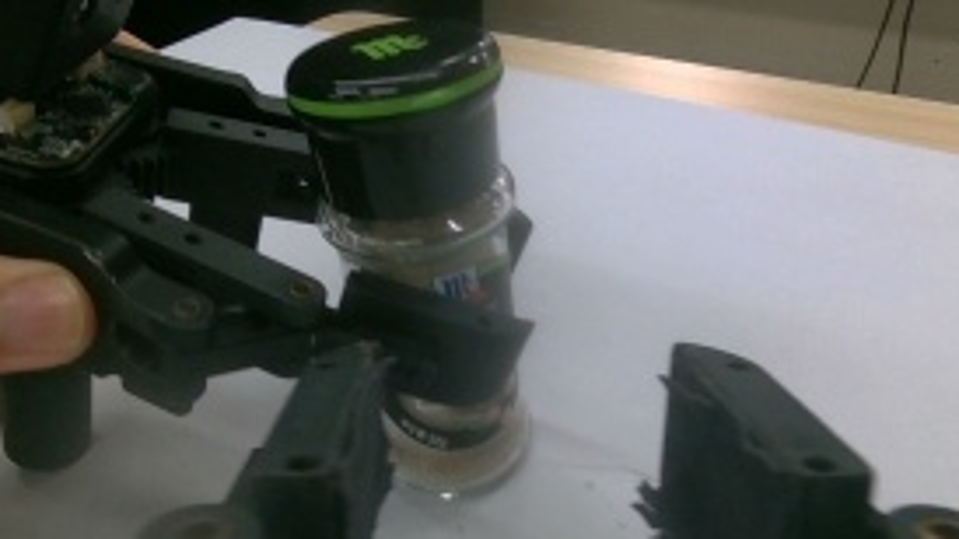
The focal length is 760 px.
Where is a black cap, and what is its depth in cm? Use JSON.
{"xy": [390, 85], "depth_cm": 12.9}
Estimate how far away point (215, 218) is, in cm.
18.5
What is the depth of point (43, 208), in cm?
13.1
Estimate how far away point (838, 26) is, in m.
1.246
